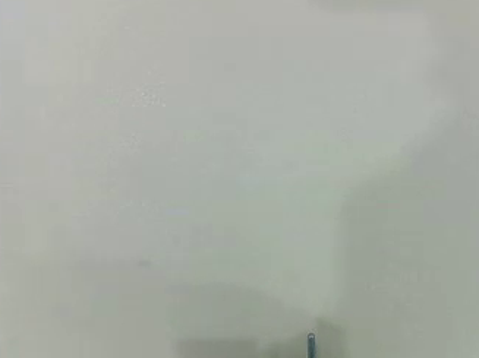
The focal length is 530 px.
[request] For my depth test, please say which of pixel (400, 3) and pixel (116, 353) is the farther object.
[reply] Pixel (116, 353)
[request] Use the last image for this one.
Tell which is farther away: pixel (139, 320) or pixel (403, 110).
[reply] Pixel (139, 320)
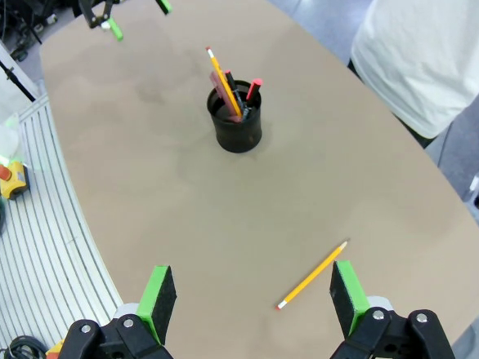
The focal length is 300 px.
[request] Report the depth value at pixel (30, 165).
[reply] 71.1 cm
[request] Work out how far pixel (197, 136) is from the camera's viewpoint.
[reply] 53.6 cm
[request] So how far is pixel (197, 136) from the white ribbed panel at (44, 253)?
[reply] 49.2 cm
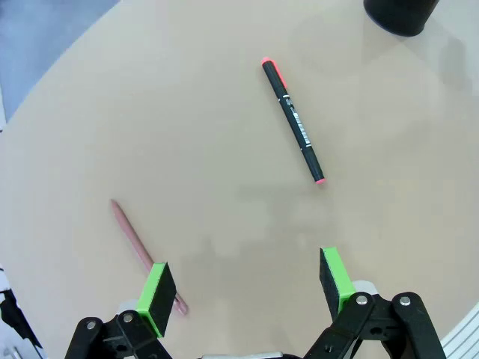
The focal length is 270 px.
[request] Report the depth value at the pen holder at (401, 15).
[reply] 21.0 cm
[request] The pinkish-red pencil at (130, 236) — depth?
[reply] 26.6 cm
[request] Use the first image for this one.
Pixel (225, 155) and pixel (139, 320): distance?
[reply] 5.8 cm
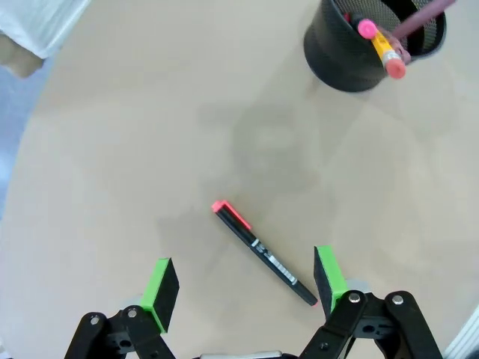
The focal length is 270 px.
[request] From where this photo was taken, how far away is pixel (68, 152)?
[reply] 24.5 cm
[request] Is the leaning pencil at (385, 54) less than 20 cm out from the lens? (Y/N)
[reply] Y
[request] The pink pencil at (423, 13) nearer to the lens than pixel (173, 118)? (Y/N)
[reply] Y
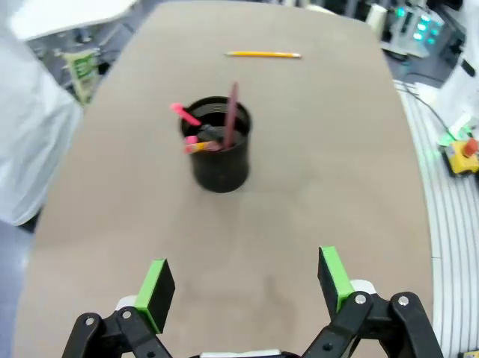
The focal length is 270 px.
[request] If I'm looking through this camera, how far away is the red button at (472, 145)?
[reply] 46.3 cm
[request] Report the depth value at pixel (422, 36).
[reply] 191.4 cm
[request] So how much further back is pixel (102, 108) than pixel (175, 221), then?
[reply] 9.0 cm
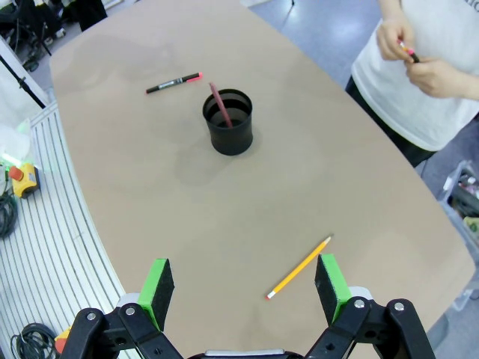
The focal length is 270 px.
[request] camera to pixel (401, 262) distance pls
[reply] 42.7 cm
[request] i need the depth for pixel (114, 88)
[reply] 59.7 cm
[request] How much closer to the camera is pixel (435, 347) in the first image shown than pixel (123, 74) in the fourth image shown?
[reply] 8.8 cm
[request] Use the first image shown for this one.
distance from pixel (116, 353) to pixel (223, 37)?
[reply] 10.2 cm
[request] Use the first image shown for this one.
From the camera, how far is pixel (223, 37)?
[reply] 13.3 cm
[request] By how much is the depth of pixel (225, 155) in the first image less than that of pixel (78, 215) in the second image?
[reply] 50.1 cm
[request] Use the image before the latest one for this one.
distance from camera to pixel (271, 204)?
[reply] 36.4 cm
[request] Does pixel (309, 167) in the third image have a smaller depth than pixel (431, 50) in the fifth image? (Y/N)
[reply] Y
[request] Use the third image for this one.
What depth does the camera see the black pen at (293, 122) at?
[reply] 24.5 cm
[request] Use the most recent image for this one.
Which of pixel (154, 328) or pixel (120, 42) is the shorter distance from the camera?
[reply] Pixel (154, 328)
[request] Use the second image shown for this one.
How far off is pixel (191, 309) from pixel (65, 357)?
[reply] 38.4 cm
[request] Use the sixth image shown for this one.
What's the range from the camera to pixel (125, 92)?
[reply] 59.0 cm
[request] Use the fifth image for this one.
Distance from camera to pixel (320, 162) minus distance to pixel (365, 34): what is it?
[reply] -18.2 cm
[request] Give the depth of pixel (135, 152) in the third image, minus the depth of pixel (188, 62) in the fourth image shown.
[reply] 5.1 cm
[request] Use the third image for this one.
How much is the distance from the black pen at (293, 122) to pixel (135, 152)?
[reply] 16.8 cm
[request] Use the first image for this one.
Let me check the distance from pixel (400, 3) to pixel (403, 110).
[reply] 2.7 cm
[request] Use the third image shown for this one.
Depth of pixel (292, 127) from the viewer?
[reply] 24.6 cm
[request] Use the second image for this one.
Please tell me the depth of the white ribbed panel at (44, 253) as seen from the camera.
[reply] 61.4 cm
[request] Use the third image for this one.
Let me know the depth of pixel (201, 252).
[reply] 25.6 cm
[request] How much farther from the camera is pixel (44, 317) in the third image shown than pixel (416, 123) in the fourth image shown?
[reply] 6.8 cm
